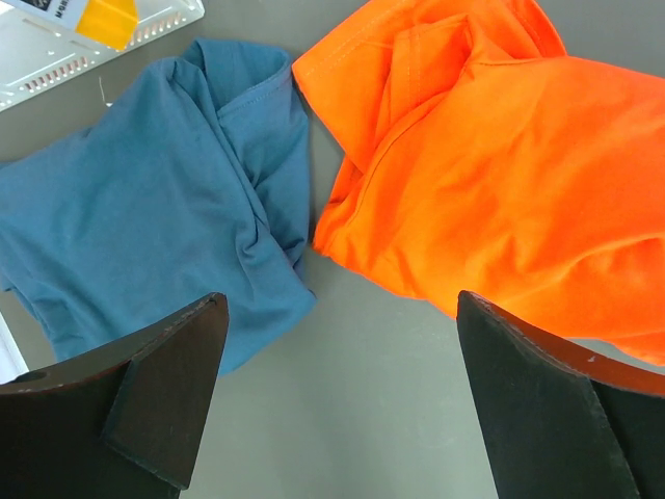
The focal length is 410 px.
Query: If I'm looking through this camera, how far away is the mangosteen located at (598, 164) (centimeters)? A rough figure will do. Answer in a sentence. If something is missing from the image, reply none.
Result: none
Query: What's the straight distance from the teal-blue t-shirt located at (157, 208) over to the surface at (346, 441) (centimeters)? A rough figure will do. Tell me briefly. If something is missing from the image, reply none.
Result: 24 cm or so.
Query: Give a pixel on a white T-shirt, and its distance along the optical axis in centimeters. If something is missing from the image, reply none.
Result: none
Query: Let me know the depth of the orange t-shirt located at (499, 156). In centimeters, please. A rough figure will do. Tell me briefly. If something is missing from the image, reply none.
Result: 24 cm.
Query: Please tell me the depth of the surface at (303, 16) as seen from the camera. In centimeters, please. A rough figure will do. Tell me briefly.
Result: Maybe 28 cm.
